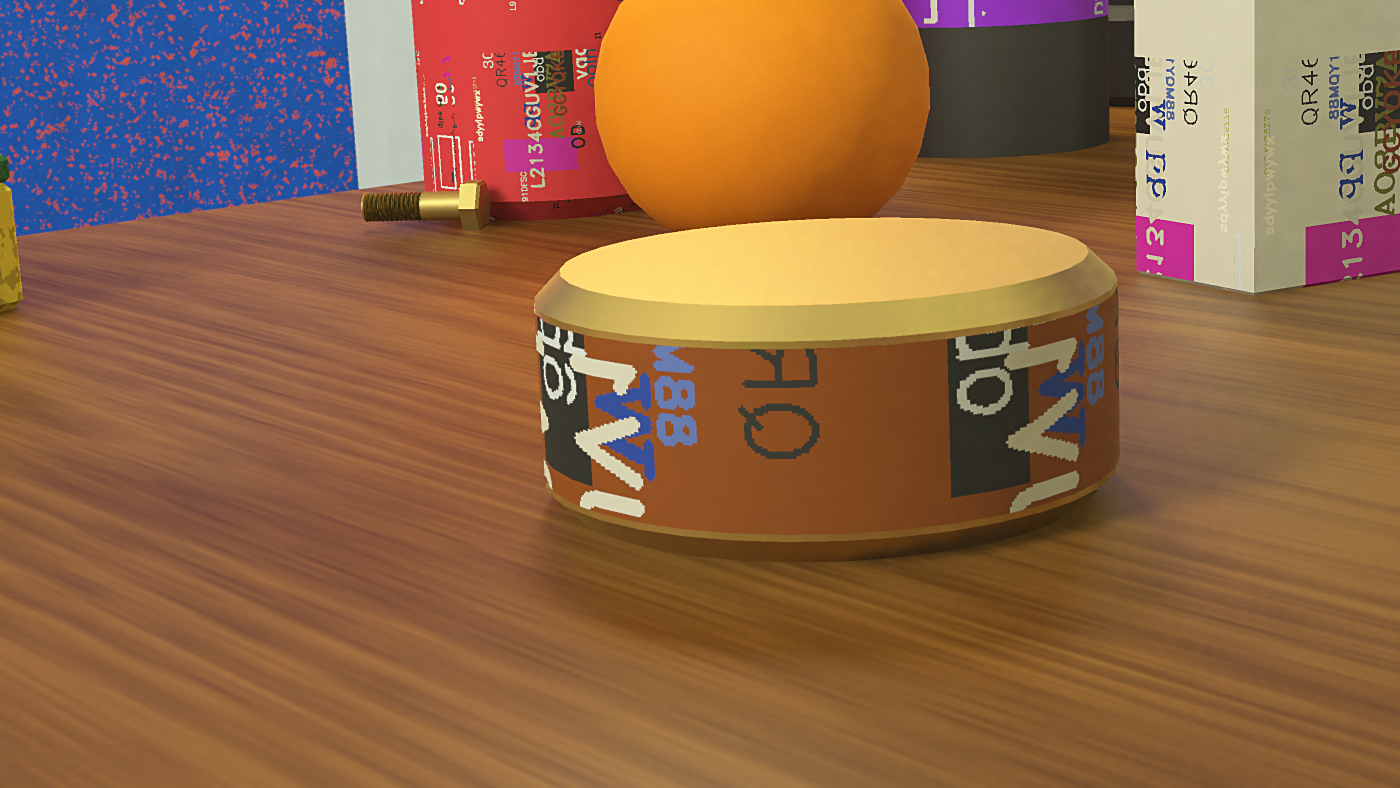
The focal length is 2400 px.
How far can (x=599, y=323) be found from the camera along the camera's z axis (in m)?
0.326

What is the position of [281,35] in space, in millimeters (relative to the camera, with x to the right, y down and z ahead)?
(-549, -470, 3151)

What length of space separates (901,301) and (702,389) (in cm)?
2.9

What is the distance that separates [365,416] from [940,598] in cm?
15.1

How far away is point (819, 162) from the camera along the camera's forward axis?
1.791ft

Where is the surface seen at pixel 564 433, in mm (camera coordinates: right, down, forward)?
(-19, 6, 338)

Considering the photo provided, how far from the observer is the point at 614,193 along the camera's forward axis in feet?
2.129

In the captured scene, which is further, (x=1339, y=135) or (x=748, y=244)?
(x=1339, y=135)

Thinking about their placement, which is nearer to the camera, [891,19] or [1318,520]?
[1318,520]

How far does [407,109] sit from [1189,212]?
1.553 m

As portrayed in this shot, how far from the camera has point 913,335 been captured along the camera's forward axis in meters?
0.312

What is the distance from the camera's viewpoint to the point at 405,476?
37.9 cm

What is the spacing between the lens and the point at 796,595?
0.308 metres

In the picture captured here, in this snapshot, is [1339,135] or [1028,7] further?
[1028,7]

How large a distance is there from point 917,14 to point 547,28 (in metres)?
0.150

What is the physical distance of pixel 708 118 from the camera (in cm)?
54.2

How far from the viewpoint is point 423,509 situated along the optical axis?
35.9 centimetres

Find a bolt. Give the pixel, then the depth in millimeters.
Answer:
[432,205], 640 millimeters
